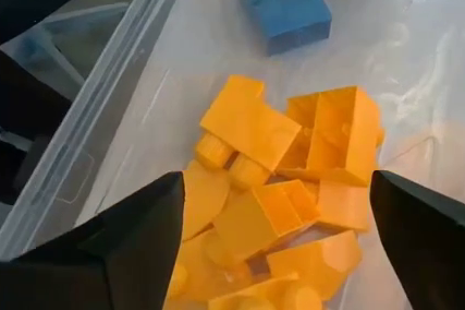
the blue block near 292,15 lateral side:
right
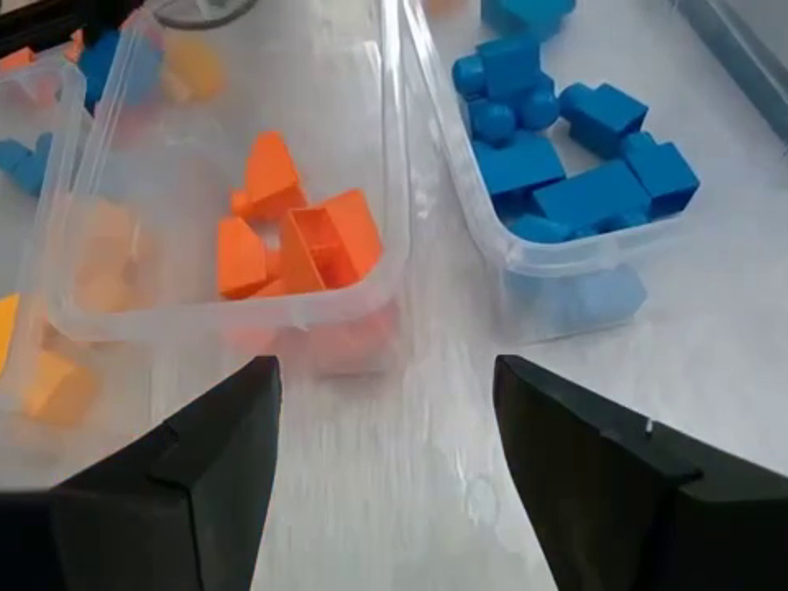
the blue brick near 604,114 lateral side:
right
